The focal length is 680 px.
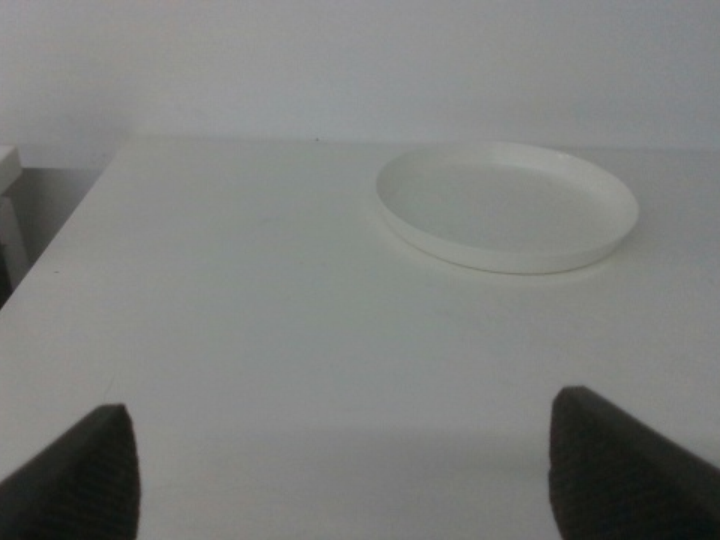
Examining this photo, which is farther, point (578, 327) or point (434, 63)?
point (434, 63)

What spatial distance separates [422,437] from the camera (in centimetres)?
31.7

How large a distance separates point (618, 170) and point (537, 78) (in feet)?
0.342

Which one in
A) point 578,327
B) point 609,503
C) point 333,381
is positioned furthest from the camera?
point 578,327

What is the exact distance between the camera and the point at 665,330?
393 mm

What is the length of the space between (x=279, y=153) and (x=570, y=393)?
20.55 inches

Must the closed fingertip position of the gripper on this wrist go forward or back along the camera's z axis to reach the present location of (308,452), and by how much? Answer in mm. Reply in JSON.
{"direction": "forward", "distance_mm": 188}

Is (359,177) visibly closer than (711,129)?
Yes

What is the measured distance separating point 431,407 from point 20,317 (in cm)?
24.2

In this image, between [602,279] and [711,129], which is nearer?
[602,279]

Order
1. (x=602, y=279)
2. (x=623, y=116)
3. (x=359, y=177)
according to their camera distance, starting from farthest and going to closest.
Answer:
1. (x=623, y=116)
2. (x=359, y=177)
3. (x=602, y=279)

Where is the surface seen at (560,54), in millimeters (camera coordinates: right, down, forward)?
(168, -181, 580)

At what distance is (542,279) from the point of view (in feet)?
1.433

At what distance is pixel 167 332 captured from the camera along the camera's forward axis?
1.253 feet

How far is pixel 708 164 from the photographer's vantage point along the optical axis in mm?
602

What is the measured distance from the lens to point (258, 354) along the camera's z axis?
0.367m

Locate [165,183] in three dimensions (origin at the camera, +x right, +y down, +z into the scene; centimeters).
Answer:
(-15.8, -7.0, 54.8)

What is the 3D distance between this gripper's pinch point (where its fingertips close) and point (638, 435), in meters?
0.045

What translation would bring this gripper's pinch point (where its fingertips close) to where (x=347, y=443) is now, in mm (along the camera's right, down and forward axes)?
(-5, 51, 194)

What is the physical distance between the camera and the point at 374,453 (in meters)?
0.308

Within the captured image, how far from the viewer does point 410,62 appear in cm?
58.6

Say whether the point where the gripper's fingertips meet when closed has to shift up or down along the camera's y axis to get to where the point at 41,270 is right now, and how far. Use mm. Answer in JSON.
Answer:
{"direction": "up", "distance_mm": 29}

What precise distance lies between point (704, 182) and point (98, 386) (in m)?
0.492

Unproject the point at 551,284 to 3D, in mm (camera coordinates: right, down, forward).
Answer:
(120, 9, 432)

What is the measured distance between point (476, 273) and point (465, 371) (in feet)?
0.323

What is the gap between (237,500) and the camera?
0.284 metres

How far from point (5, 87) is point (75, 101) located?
0.205 ft
